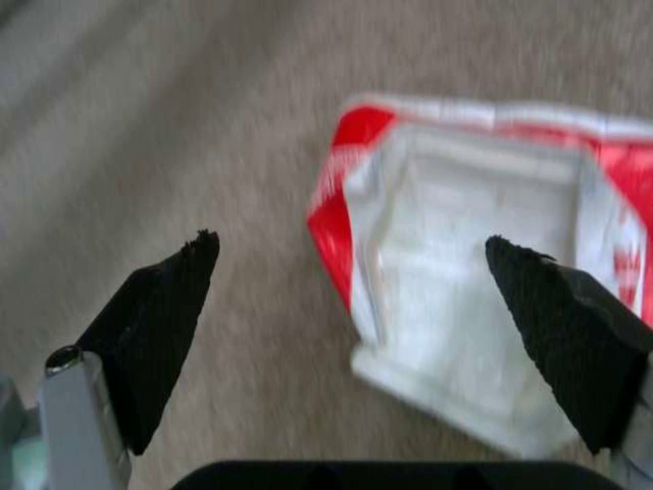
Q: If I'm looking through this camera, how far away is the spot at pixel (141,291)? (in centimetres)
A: 8.5
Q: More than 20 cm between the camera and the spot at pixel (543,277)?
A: no
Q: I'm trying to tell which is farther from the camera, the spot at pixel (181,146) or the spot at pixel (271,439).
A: spot at pixel (181,146)
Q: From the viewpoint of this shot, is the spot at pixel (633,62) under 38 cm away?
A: yes
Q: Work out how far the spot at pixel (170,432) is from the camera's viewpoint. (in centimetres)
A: 15.3
